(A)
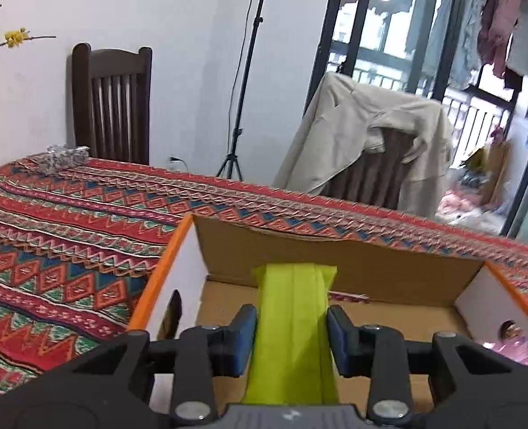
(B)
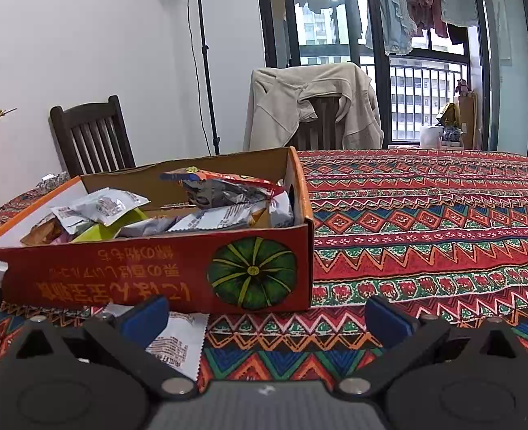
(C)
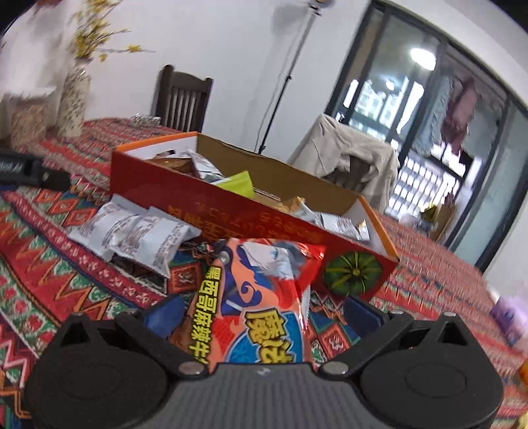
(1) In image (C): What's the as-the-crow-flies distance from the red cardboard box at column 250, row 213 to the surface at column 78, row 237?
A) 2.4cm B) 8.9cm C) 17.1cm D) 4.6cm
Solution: C) 17.1cm
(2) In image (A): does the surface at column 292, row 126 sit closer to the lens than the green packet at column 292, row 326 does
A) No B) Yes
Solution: A) No
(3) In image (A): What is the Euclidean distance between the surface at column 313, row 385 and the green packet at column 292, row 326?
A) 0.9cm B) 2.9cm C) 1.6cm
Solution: B) 2.9cm
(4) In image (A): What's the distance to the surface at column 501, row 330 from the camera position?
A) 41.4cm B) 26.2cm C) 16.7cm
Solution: B) 26.2cm
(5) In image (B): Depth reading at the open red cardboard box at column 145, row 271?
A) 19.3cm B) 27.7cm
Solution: A) 19.3cm
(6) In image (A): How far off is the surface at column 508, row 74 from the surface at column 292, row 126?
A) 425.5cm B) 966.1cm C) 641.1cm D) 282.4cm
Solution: D) 282.4cm
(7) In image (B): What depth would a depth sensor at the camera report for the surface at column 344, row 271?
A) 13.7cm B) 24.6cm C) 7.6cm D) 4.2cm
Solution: B) 24.6cm
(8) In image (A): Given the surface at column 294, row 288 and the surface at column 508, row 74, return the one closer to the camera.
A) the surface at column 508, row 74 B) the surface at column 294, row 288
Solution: B) the surface at column 294, row 288
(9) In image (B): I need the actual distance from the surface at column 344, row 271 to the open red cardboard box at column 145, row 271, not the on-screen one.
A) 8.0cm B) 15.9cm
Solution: B) 15.9cm
